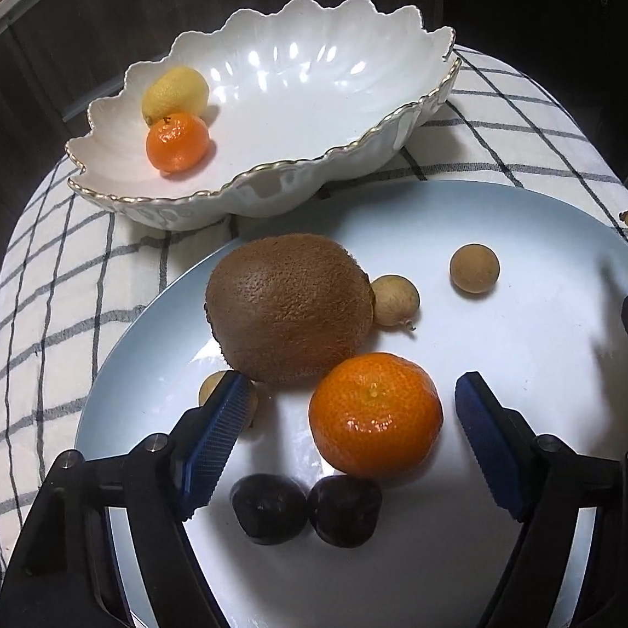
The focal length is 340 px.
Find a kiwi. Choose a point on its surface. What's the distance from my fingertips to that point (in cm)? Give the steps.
Where the fingertips would meet: pixel (351, 375), depth ≈ 13.1 cm
Kiwi: pixel (290, 303), depth ≈ 10.8 cm
Forward = object depth - fingertip depth = 10.8 - 13.1 = -2.3 cm
Right of the fingertips ≈ -2.0 cm
Down from the fingertips ≈ -3.0 cm
Straight-line distance = √(forward² + right² + down²) = √((-2.3)² + (-2.0)² + (-3.0)²) = 4.3 cm
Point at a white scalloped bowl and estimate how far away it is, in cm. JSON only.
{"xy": [317, 95], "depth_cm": 24.7}
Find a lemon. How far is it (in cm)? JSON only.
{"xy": [180, 90], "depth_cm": 20.1}
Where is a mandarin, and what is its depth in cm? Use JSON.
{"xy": [375, 416], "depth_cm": 9.5}
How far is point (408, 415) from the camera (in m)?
0.095
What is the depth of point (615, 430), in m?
0.112
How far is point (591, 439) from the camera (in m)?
0.114
